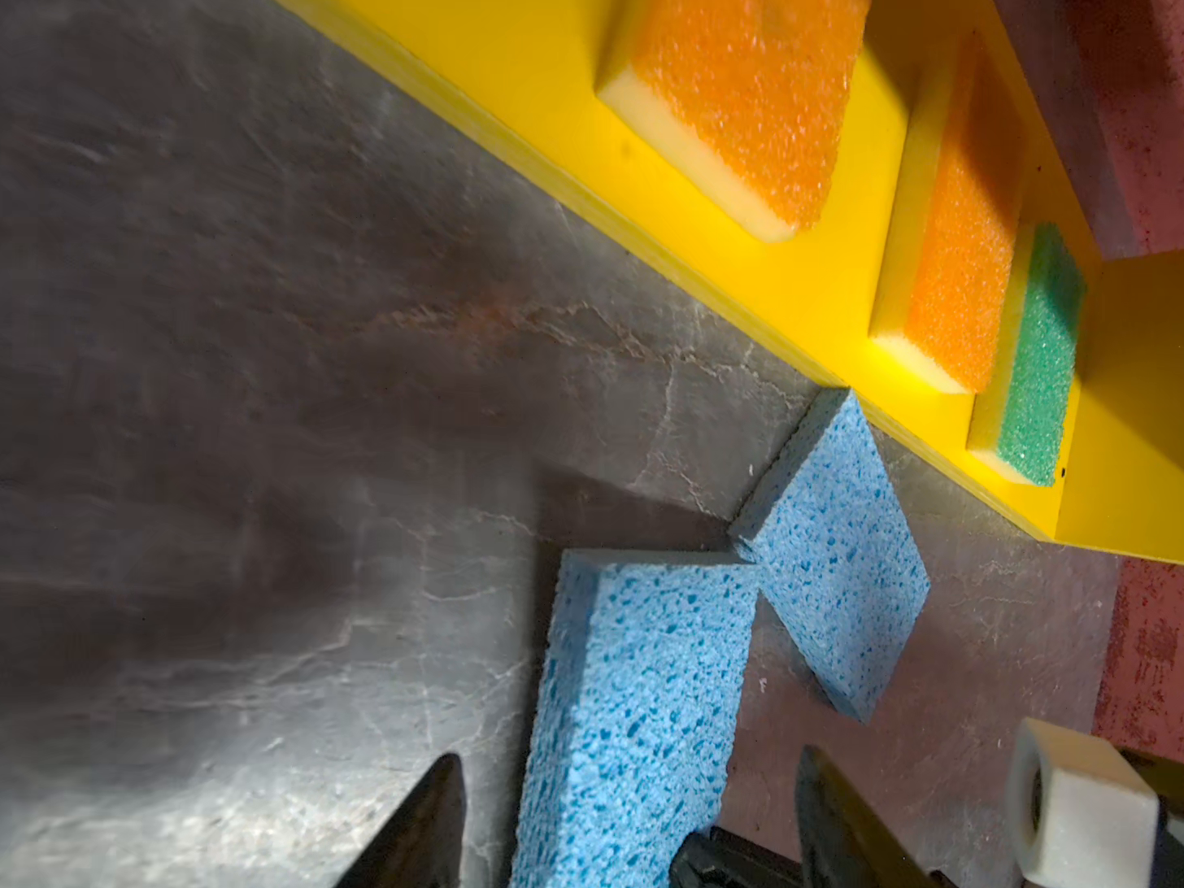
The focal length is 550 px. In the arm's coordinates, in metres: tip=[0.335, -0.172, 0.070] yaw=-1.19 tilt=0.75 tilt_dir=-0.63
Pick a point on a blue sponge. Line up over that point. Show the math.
Blue sponge: pixel (650, 624)
Where the gripper would land: (479, 663)
Gap right in the picture: about 0.041 m
Gap up in the picture: about 0.005 m
Picture right, in the arm's axes = (cos(yaw), sin(yaw)) = (cos(-1.19), sin(-1.19)) = (0.372, -0.928)
Picture up, in the arm's axes = (-sin(yaw), cos(yaw)) = (0.928, 0.372)
Move = gap right * picture right + gap up * picture up = 0.041 * (0.372, -0.928) + 0.005 * (0.928, 0.372) = (0.020, -0.036) m
Goal = tip + move = (0.335, -0.172) + (0.020, -0.036) = (0.355, -0.208) m
Length of the move = sqrt(0.020^2 + (-0.036)^2) = 0.041 m
Lined up before moving (within 0.02 m)? 0.041 >= 0.02, so no
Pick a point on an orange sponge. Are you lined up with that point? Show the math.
Orange sponge: pixel (731, 58)
Where the gripper would land: (479, 663)
Gap right in the picture: about 0.054 m
Gap up in the picture: about 0.140 m
Picture right, in the arm's axes = (cos(yaw), sin(yaw)) = (cos(-1.19), sin(-1.19)) = (0.372, -0.928)
Picture up, in the arm's axes = (-sin(yaw), cos(yaw)) = (0.928, 0.372)
Move = gap right * picture right + gap up * picture up = 0.054 * (0.372, -0.928) + 0.140 * (0.928, 0.372) = (0.150, 0.002) m
Goal = tip + move = (0.335, -0.172) + (0.150, 0.002) = (0.485, -0.170) m
Length of the move = sqrt(0.150^2 + 0.002^2) = 0.150 m
Lined up (within 0.02 m)? 0.150 >= 0.02, so no
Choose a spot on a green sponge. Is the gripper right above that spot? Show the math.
Green sponge: pixel (1019, 411)
Where the gripper would land: (479, 663)
Gap right in the picture: about 0.269 m
Gap up in the picture: about 0.059 m
Picture right, in the arm's axes = (cos(yaw), sin(yaw)) = (cos(-1.19), sin(-1.19)) = (0.372, -0.928)
Picture up, in the arm's axes = (-sin(yaw), cos(yaw)) = (0.928, 0.372)
Move = gap right * picture right + gap up * picture up = 0.269 * (0.372, -0.928) + 0.059 * (0.928, 0.372) = (0.155, -0.228) m
Goal = tip + move = (0.335, -0.172) + (0.155, -0.228) = (0.490, -0.400) m
Length of the move = sqrt(0.155^2 + (-0.228)^2) = 0.276 m
Lined up (within 0.02 m)? 0.276 >= 0.02, so no
